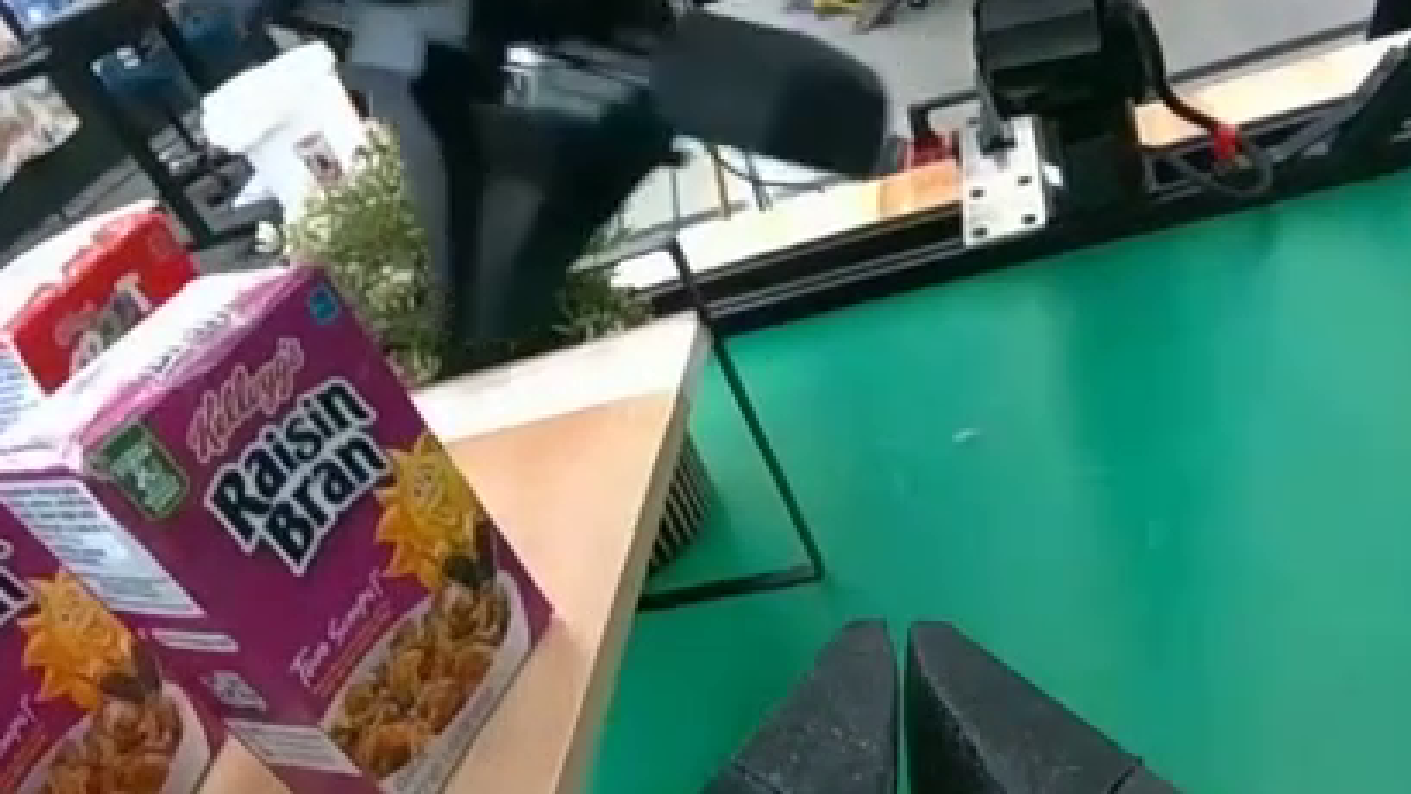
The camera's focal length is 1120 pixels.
Of the two sideways gaps around the pink Raisin Bran box located at [229, 478], is the gap to the left border the larger one?
a: yes
b: no
b
If arms enter from the left and right edges of the photo and the nearer arm always does the grasp, should the right arm take the pink Raisin Bran box located at [229, 478]?
a: yes
b: no
b
